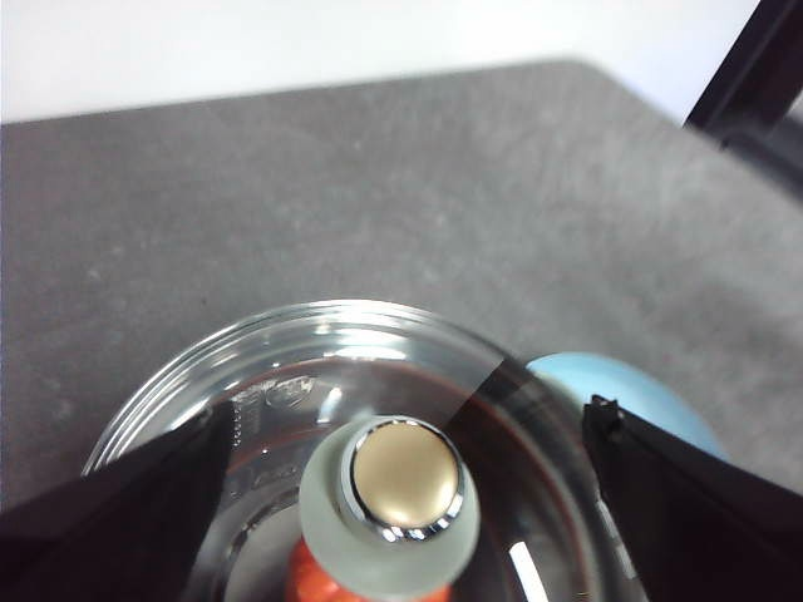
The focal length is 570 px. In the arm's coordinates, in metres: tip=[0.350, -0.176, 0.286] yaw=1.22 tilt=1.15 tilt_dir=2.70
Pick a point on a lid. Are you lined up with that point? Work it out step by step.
Lid: pixel (385, 370)
Going straight down, the gripper lands at: (354, 577)
Error right in the picture ≈ 0.015 m
Error up in the picture ≈ 0.129 m
Picture right, in the arm's axes = (cos(yaw), sin(yaw)) = (cos(1.22), sin(1.22)) = (0.344, 0.939)
Picture up, in the arm's axes = (-sin(yaw), cos(yaw)) = (-0.939, 0.344)
Move = error right × picture right + error up × picture up = 0.015 × (0.344, 0.939) + 0.129 × (-0.939, 0.344) = (-0.116, 0.058) m
Goal = tip + move = (0.350, -0.176) + (-0.116, 0.058) = (0.234, -0.118) m
Distance to move = √((-0.116)² + 0.058²) = 0.130 m
Lined up (within 0.02 m)? 0.130 ≥ 0.02, so no
